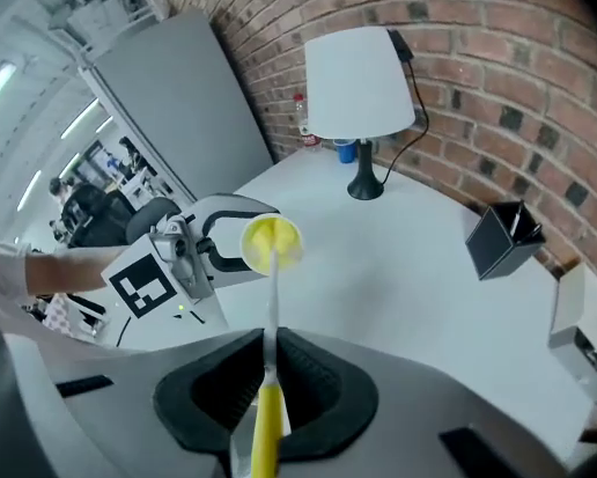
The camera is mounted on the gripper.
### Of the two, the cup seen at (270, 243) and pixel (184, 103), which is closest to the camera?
cup seen at (270, 243)

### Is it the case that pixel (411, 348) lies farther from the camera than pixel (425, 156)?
nope

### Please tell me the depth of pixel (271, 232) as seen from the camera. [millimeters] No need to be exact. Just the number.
191

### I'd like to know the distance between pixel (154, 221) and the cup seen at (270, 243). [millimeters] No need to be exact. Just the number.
1148

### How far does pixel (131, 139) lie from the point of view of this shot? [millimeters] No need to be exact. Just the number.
476

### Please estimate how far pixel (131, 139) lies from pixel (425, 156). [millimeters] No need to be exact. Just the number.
1038

